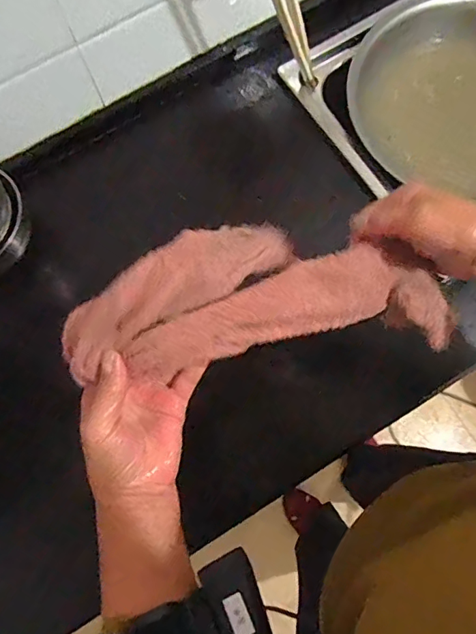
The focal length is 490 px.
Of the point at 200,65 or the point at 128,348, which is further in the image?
the point at 200,65

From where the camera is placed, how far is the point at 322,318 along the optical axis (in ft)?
1.28

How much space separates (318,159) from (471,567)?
0.66 meters

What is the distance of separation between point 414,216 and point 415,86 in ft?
1.75

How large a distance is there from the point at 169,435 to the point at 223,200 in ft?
1.80

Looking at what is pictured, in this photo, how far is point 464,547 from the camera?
0.25 m

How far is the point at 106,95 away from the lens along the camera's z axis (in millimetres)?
666

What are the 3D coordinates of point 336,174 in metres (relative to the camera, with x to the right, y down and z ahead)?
(0.160, -0.231, 0.792)

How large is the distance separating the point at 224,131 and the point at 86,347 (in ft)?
1.76

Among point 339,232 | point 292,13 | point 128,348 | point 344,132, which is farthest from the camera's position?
point 339,232

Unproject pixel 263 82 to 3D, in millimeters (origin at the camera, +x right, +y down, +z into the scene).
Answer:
(37, -344, 713)

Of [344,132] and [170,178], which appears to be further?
[170,178]

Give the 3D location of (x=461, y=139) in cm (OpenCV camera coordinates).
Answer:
(36.6, -29.1, 79.7)

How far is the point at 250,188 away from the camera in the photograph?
2.713ft

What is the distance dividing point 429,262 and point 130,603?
32.1 cm

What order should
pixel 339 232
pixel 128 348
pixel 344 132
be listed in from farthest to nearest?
pixel 339 232
pixel 344 132
pixel 128 348

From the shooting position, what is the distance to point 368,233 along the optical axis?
1.236ft

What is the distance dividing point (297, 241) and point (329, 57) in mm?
291

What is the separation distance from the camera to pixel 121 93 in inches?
26.58

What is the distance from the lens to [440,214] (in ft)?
1.15

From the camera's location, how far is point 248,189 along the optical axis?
828mm

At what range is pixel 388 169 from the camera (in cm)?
65.0

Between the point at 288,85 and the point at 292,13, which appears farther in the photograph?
the point at 288,85
